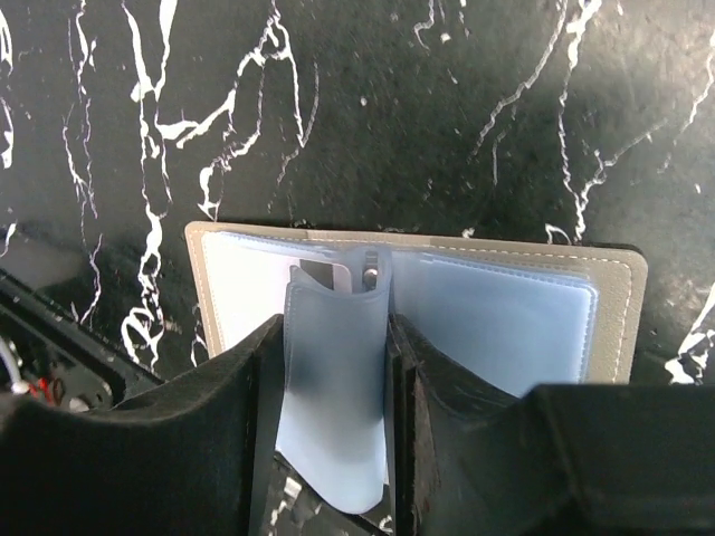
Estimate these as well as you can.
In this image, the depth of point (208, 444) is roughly 6.2 cm.
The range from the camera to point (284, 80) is 14.4 cm.
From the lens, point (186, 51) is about 15.7 cm away.
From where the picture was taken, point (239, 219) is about 17.1 cm away.
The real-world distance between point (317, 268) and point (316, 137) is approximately 4.4 cm.
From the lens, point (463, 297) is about 13.6 cm away.
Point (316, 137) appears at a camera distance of 14.6 cm.
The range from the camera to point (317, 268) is 15.4 cm.
